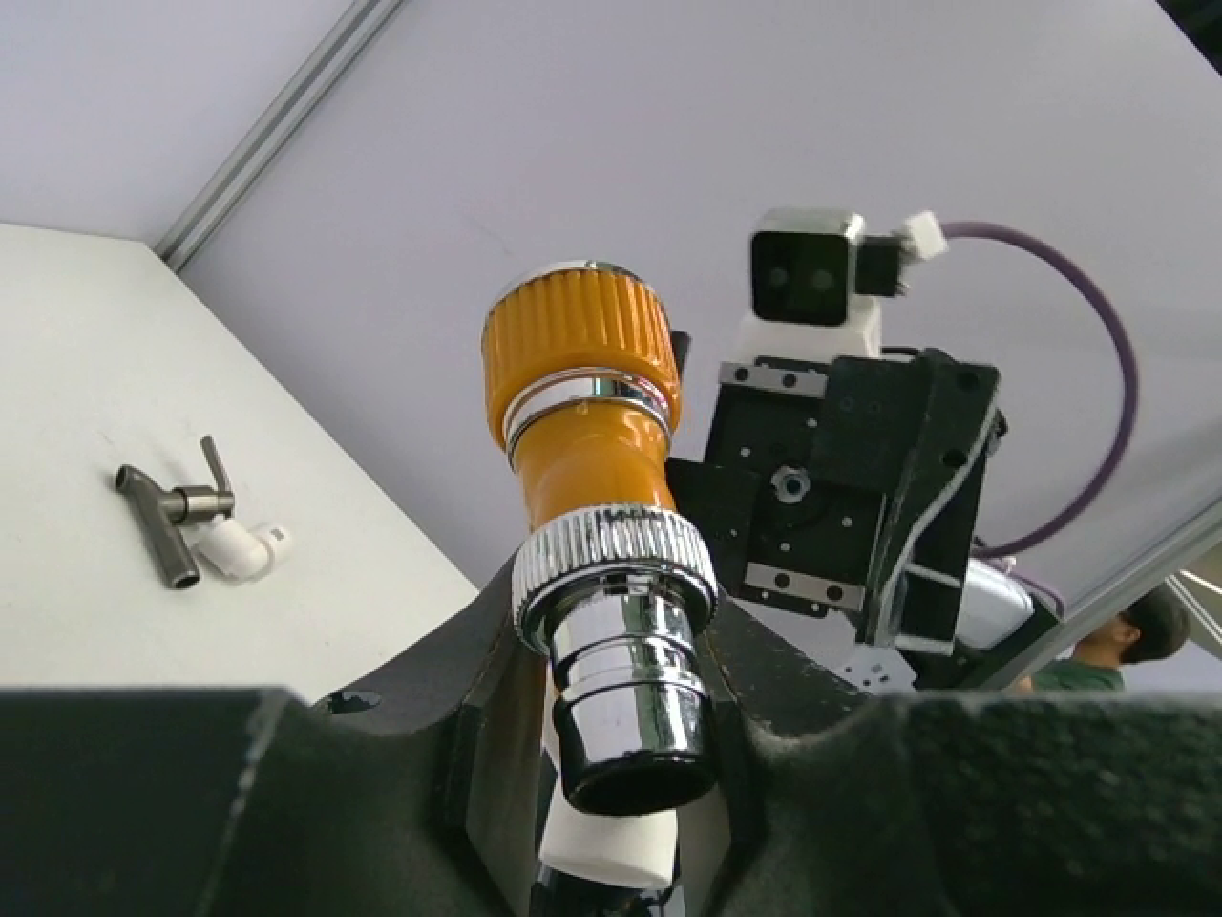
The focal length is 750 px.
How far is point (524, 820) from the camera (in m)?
0.099
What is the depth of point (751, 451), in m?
0.308
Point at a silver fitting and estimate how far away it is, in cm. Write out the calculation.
Position in the image: (613, 581)
Edges: (614, 505), (614, 814)
Span in pixels = 814 - 505 = 309 px
Real span ≈ 3.8 cm
Depth = focal length · real span / span in pixels = 750 · 3.8 / 309 = 9.2 cm
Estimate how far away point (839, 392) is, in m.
0.283
